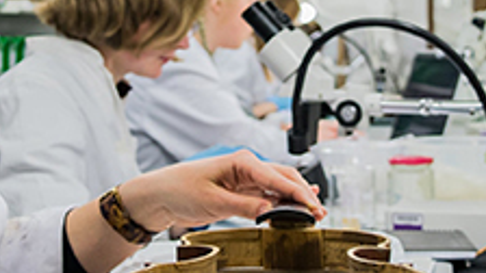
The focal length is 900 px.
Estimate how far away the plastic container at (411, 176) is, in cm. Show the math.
Endpoints: (411, 155), (411, 201)
Actual span: about 10.9 cm
Apparent span = 201 - 155 = 46 px
Distance from the camera = focal length * actual span / apparent span = 900 * 10.9 / 46 = 213.3 cm
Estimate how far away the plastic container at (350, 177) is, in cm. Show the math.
Endpoints: (353, 138), (353, 228)
Actual span: about 21.0 cm
Apparent span = 228 - 138 = 90 px
Distance from the camera = focal length * actual span / apparent span = 900 * 21.0 / 90 = 210.0 cm
